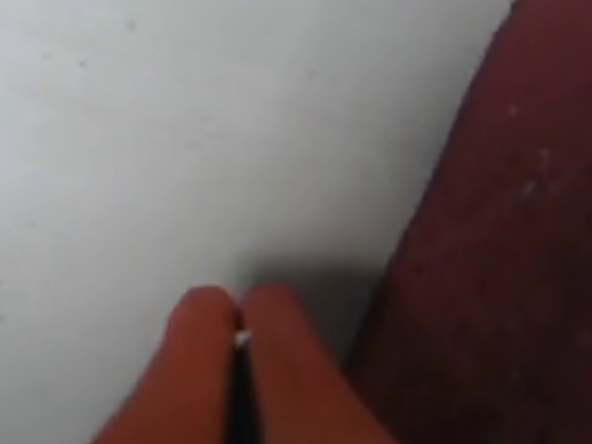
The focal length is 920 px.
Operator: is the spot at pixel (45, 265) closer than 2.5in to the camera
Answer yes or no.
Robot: No
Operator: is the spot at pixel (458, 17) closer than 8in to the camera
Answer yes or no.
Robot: Yes
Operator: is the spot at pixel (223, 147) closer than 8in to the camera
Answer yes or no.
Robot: Yes
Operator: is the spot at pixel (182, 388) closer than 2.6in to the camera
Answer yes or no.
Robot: No
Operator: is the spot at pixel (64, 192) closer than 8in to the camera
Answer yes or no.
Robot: Yes
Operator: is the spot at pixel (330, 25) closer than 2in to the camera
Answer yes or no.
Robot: No
